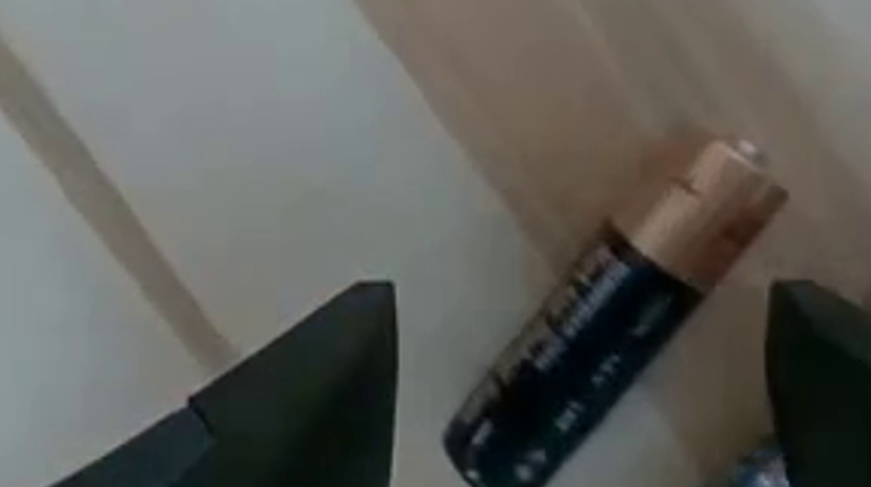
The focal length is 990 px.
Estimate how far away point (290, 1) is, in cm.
11.8
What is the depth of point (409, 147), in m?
0.119
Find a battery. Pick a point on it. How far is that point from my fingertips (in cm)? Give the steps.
Where the fingertips would meet: pixel (582, 324), depth ≈ 10.9 cm
Battery: pixel (671, 241), depth ≈ 10.9 cm
Ahead = object depth - fingertip depth = 10.9 - 10.9 = 0.0 cm
Right of the fingertips ≈ 1.0 cm
Down from the fingertips ≈ -0.9 cm
Total distance = √(ahead² + right² + down²) = √(0.0² + 1.0² + (-0.9)²) = 1.3 cm
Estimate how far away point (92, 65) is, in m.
0.121
